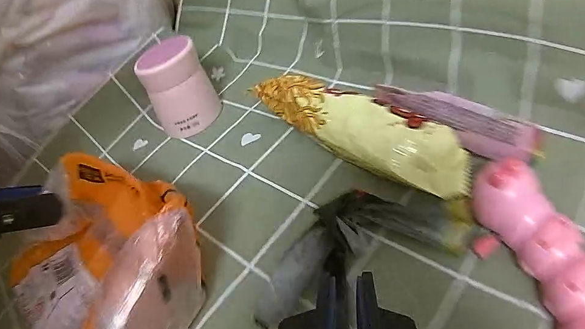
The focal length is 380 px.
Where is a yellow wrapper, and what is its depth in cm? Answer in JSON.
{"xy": [410, 149], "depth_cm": 16.5}
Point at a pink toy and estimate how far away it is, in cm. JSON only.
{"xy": [553, 249], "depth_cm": 13.4}
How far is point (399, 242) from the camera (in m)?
0.169
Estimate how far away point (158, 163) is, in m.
0.233
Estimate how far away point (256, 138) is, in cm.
23.2
